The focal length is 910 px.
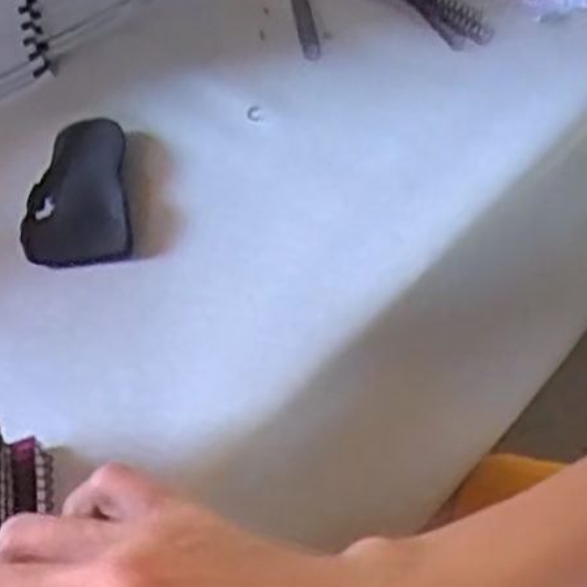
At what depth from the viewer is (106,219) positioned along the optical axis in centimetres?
50.5

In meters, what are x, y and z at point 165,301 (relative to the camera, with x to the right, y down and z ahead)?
(-0.067, 0.004, 0.474)

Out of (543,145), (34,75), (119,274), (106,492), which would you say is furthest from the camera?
(34,75)

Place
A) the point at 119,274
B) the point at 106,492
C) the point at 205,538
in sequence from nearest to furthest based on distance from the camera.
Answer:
the point at 205,538
the point at 106,492
the point at 119,274

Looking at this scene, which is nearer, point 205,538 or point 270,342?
point 205,538

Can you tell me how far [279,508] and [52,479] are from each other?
0.11 m

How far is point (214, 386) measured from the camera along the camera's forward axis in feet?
1.43

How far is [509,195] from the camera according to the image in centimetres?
52.5

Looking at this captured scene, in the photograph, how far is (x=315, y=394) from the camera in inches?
17.33

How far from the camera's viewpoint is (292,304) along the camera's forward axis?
1.549 ft

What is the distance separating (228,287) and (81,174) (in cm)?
11.7

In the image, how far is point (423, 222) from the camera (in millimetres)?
504

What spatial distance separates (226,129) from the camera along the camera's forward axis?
1.915 feet

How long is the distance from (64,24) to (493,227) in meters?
0.33

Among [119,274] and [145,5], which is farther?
[145,5]

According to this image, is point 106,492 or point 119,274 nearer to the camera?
point 106,492

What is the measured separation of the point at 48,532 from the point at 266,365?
20.2 centimetres

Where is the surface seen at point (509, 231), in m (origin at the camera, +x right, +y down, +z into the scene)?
(0.127, -0.036, 0.539)

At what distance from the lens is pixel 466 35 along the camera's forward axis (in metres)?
0.63

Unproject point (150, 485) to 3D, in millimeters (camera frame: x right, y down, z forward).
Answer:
(-43, 58, 273)

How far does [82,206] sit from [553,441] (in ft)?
3.29

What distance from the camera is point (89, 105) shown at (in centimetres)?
62.0

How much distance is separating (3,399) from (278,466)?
137 millimetres
